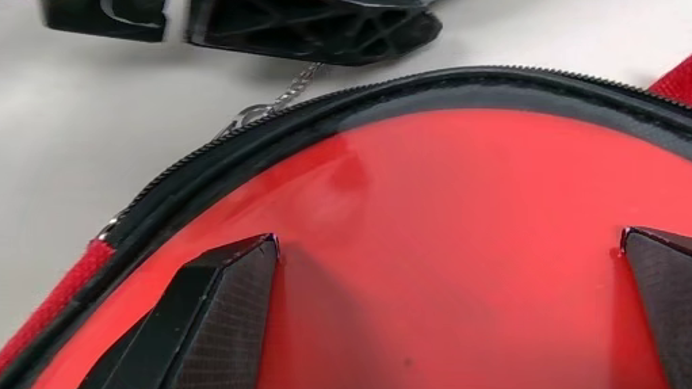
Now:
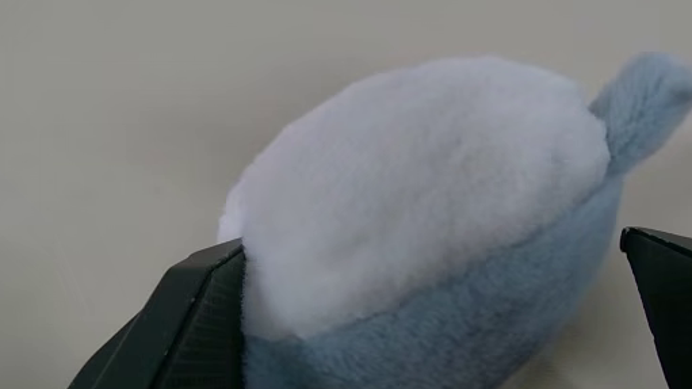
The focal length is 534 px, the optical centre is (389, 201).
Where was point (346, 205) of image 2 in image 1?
out of view
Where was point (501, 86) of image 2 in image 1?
out of view
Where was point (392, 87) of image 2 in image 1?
out of view
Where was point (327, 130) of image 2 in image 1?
out of view
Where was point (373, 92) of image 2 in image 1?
out of view
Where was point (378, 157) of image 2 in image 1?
out of view
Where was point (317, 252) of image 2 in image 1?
out of view
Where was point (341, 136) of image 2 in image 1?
out of view
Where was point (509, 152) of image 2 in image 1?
out of view
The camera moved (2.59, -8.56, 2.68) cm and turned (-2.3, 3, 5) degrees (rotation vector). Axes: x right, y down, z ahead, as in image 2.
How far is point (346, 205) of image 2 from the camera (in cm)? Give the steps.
In image 1: out of view, so can't triangulate
Depth by eye ~ 8.6 cm
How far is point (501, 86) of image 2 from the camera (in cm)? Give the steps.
In image 1: out of view, so can't triangulate
Depth by eye ~ 9.3 cm
